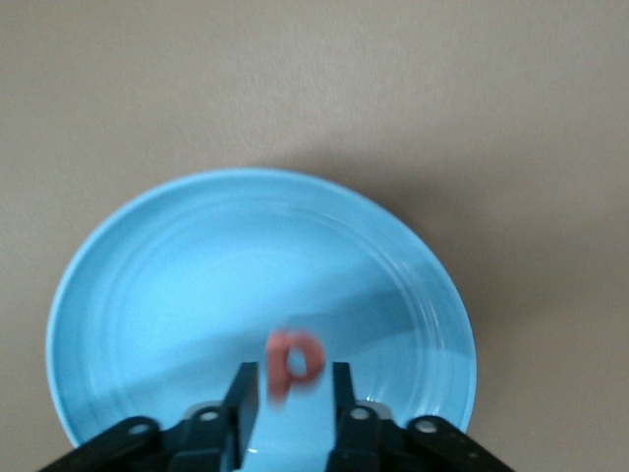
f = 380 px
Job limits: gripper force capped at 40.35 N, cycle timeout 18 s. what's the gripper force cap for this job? The gripper force is capped at 40.35 N.
How far is the point at x=454, y=221 from where the picture was taken? Use a full sentence. The depth of the point at x=454, y=221 is 18.4cm.
Given the point at x=23, y=368 and the point at x=60, y=414, return the one farther from the camera. Use a full sentence. Seen from the camera, of the point at x=23, y=368 and the point at x=60, y=414 the further one is the point at x=23, y=368.
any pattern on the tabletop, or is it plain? Plain, no obvious pattern
depth from camera for the blue plate at pixel x=148, y=276
Use a full sentence. The distance from the camera to the blue plate at pixel x=148, y=276 comes out to 18.2cm.
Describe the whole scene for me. A round blue plate sits on a plain beige-brown surface, with a shadow falling to its upper right. A reddish-pink piece shaped like a letter p shows over the plate, between two black gripper fingers at the bottom of the frame. The image is a bit blurry.
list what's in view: plate, letter-shaped piece, gripper jaws, plain surface
